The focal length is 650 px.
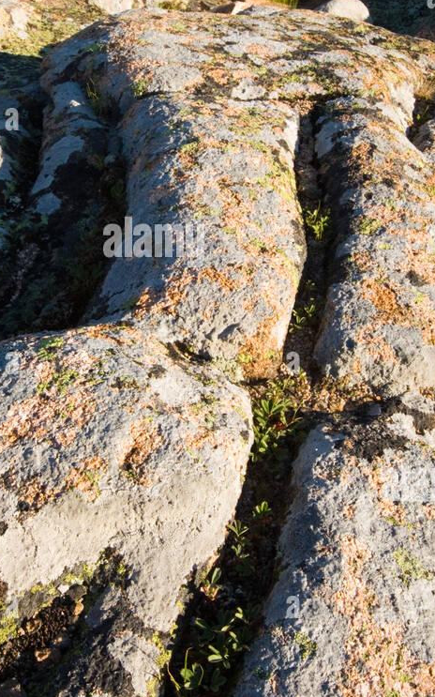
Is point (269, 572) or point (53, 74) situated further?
point (53, 74)

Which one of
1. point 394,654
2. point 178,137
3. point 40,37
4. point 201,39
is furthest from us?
point 40,37

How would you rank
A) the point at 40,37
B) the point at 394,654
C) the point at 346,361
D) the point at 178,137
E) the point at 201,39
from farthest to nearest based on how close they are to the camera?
the point at 40,37, the point at 201,39, the point at 178,137, the point at 346,361, the point at 394,654

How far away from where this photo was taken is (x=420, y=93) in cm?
763

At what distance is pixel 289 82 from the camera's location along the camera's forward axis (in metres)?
6.84

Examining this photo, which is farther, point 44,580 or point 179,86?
point 179,86

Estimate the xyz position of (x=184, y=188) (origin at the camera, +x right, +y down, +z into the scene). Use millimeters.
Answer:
(-272, -1298, 5187)

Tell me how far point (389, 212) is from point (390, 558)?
282 cm

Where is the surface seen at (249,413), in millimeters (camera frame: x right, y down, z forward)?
(194, 399, 4246)

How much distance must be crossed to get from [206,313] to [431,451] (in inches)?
64.7

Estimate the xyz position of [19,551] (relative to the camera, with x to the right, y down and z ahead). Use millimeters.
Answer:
(-1011, 1019, 3347)

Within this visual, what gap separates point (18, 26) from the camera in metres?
9.34

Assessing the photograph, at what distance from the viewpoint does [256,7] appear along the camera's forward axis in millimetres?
9889

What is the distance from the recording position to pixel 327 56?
291 inches

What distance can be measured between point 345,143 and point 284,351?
2.44 m

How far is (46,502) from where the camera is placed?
135 inches

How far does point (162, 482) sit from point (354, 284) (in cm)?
215

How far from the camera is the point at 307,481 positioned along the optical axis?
3.95 meters

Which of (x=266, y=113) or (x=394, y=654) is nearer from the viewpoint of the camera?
(x=394, y=654)

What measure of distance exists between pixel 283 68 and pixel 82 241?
3.14 m

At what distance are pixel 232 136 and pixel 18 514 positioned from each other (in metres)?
3.80

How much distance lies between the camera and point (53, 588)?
3.39 metres

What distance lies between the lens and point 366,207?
537 centimetres
